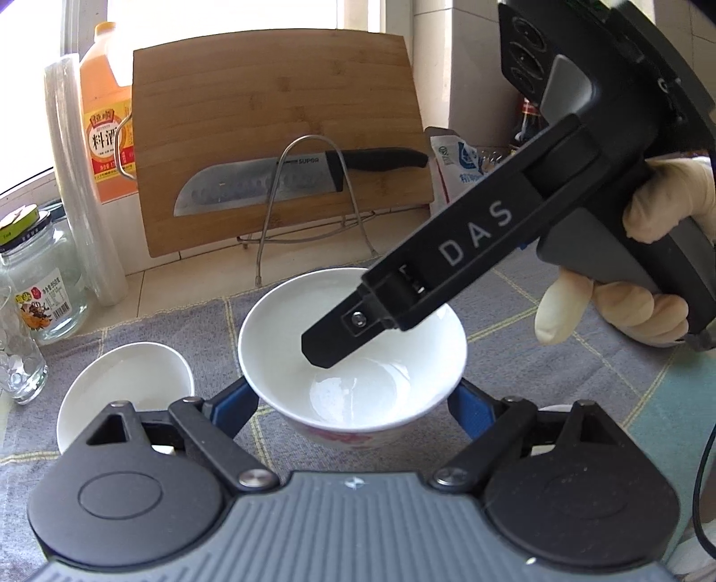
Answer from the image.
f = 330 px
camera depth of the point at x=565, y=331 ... 12.4 centimetres
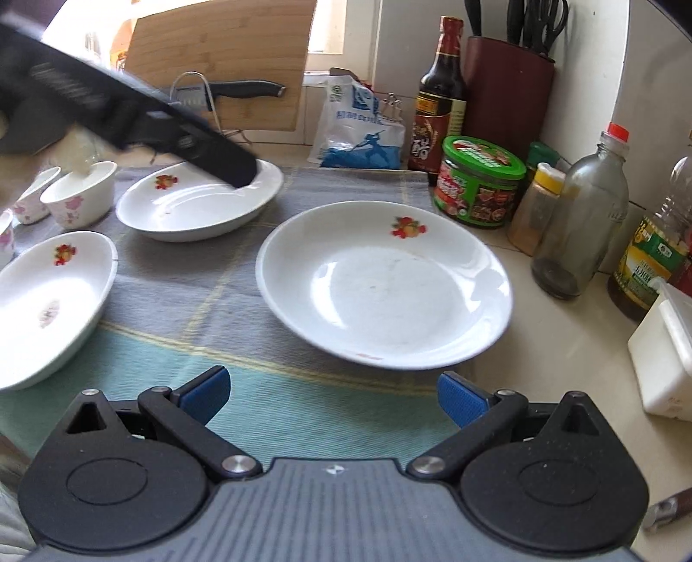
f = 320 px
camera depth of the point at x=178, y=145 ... 9.2 centimetres
